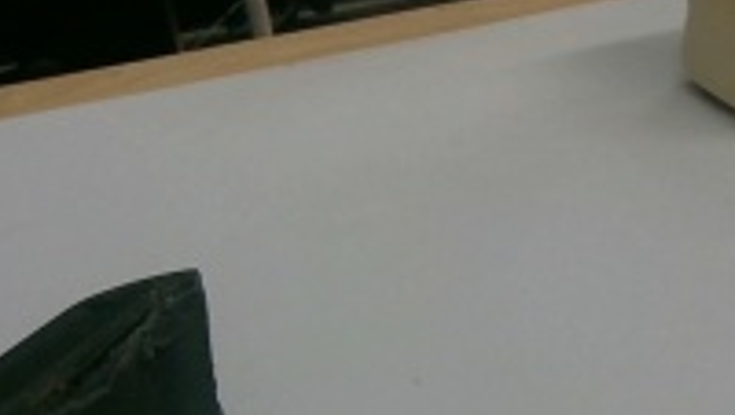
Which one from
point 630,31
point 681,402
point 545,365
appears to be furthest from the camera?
point 630,31

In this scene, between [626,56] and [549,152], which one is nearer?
[549,152]

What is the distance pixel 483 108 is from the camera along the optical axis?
14.60 inches

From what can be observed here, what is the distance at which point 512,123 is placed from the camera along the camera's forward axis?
0.356 m

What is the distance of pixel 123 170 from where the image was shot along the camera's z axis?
0.357 m

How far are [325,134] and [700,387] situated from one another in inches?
8.20

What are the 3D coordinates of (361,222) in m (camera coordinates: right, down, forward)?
(-0.001, 0.006, 0.302)

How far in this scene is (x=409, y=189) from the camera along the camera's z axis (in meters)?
0.318

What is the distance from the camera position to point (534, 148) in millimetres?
333

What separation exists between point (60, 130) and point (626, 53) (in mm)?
273

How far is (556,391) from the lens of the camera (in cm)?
21.7

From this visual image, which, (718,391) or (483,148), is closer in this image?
(718,391)

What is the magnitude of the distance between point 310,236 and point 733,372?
0.155 metres

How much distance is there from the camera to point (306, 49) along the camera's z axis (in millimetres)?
507

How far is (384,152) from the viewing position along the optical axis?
0.345m

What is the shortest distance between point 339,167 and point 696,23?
16.9cm

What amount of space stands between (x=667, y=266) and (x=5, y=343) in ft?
0.694

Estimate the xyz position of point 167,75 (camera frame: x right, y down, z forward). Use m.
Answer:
(-0.110, -0.074, 0.494)

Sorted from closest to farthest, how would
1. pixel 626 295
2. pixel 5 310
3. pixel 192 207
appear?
pixel 626 295, pixel 5 310, pixel 192 207

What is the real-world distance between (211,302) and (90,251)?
0.202 ft

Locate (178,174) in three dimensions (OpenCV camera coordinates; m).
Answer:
(-0.074, -0.013, 0.348)

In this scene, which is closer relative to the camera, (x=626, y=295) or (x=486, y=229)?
(x=626, y=295)

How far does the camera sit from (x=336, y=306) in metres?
0.263
